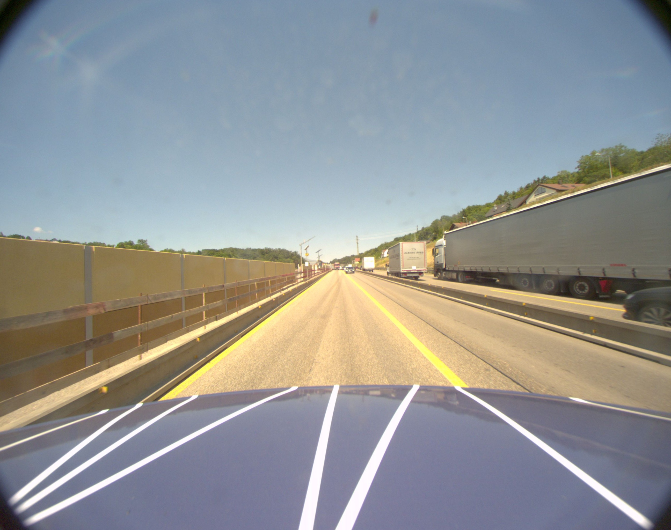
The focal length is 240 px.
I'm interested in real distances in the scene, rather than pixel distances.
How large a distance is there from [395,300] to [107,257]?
11.8 metres

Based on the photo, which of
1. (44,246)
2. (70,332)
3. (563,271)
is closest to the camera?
(70,332)

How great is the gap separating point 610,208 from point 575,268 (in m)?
2.27

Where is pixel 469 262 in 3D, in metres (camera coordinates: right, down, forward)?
(8.86, -0.38, 15.68)

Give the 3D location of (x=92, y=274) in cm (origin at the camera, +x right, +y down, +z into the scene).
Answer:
(-889, 24, 856)

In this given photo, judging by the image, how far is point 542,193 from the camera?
6432 centimetres

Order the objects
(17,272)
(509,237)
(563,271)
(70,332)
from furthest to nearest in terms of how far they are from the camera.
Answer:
(509,237)
(563,271)
(17,272)
(70,332)

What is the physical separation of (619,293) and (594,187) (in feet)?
160

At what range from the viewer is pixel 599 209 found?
7892 mm

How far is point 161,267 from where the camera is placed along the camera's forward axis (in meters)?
11.9

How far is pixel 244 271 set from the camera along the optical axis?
72.5ft

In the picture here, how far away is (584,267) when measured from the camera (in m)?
8.50

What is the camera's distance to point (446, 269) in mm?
19507

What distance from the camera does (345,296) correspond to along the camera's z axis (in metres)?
12.6

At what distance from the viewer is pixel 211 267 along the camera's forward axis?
16474 mm

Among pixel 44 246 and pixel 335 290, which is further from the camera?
pixel 335 290

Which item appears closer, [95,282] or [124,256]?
[95,282]

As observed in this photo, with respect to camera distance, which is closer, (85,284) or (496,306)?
(496,306)

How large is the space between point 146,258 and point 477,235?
18201 millimetres

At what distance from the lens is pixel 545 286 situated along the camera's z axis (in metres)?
10.1

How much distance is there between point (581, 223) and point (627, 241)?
61.9 inches

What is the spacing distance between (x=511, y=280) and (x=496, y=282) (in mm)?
3815

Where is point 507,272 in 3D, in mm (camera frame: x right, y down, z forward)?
(8916, 244, 12319)
